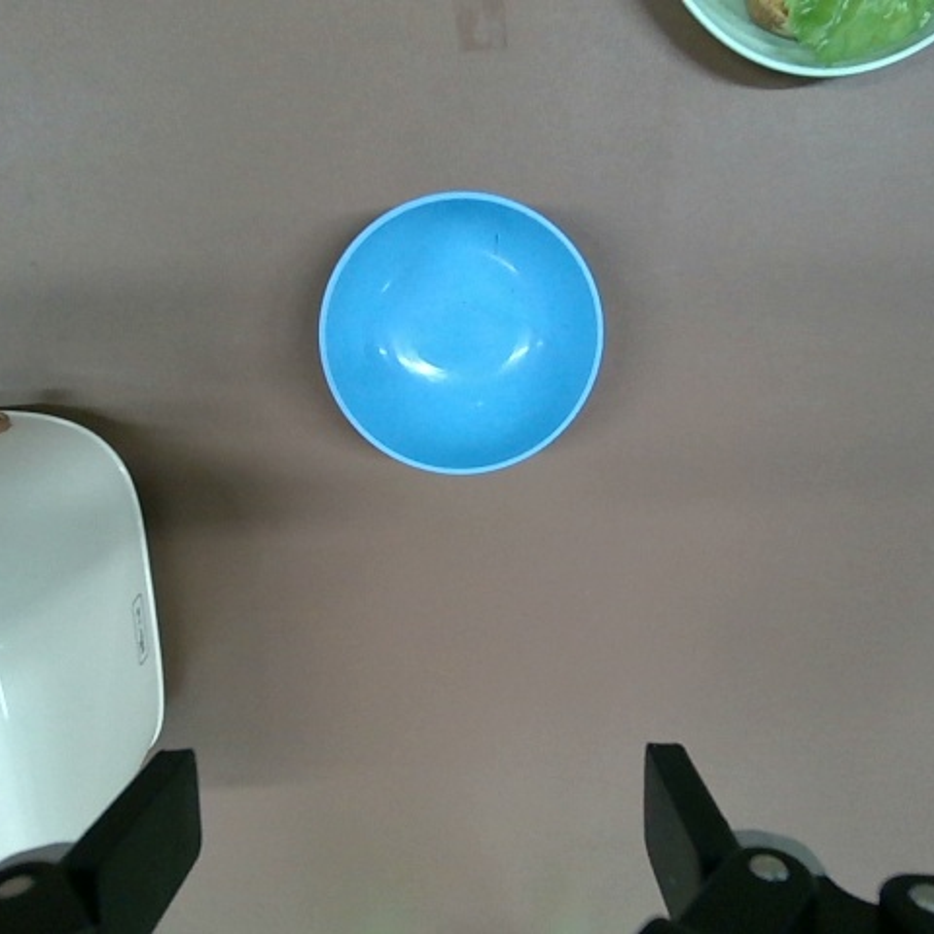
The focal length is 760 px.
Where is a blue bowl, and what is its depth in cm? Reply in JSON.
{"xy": [460, 316], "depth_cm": 39.2}
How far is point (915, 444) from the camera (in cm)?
45.7
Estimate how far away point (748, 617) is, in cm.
49.3
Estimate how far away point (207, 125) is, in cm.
36.5
